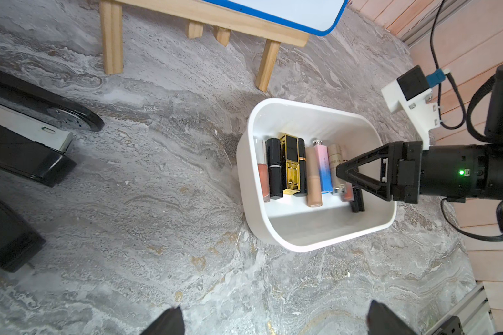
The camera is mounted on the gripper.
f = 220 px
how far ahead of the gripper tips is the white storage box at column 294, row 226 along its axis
184 mm.

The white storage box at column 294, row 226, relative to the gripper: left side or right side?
Right.

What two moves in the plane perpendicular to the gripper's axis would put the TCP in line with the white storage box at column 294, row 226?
27 mm right, 87 mm down.

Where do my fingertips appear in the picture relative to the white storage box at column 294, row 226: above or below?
Below.

